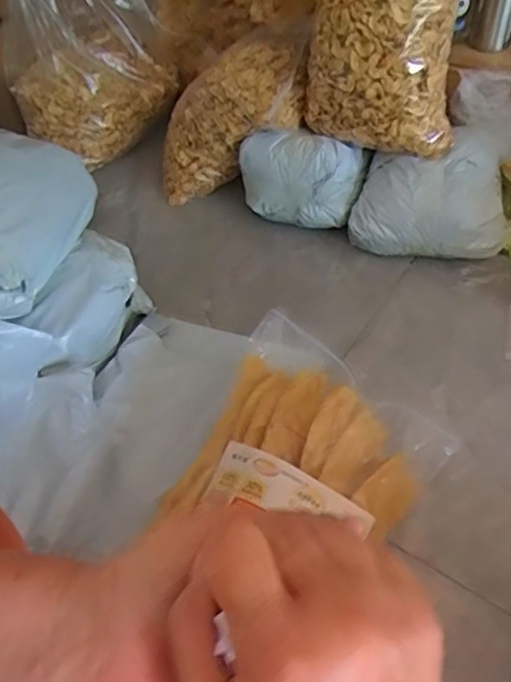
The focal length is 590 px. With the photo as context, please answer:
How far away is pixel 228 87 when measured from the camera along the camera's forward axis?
1.049m

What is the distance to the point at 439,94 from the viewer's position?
958 mm

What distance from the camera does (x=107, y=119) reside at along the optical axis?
4.087ft

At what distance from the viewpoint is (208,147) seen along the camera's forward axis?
3.756 ft

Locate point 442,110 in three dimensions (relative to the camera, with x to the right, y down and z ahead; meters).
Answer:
(0.314, -0.388, 0.978)

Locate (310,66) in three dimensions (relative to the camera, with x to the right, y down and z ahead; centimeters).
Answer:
(9.6, -47.7, 100.4)

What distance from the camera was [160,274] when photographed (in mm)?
1254

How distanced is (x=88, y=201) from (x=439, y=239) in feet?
1.963

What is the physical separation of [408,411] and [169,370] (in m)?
0.372

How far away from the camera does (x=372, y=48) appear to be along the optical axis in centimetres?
91.2

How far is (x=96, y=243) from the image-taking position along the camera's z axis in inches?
37.68

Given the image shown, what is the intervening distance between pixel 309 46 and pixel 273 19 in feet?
0.845

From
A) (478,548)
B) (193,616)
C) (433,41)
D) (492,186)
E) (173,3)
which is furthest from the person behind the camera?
(173,3)

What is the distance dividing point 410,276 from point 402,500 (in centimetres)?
44.1

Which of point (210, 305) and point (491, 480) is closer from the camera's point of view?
point (491, 480)

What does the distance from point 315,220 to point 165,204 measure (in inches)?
13.99

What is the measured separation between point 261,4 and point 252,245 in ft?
1.660

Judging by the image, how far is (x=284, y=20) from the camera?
1.186 metres

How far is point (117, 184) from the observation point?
136.6 cm

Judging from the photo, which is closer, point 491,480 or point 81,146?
point 491,480

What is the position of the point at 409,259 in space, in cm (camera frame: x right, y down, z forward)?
(28.2, -15.1, 108.4)

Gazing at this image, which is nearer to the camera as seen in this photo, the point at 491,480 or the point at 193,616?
the point at 193,616

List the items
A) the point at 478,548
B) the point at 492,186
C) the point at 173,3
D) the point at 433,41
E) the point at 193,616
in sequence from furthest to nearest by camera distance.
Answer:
1. the point at 173,3
2. the point at 492,186
3. the point at 433,41
4. the point at 478,548
5. the point at 193,616
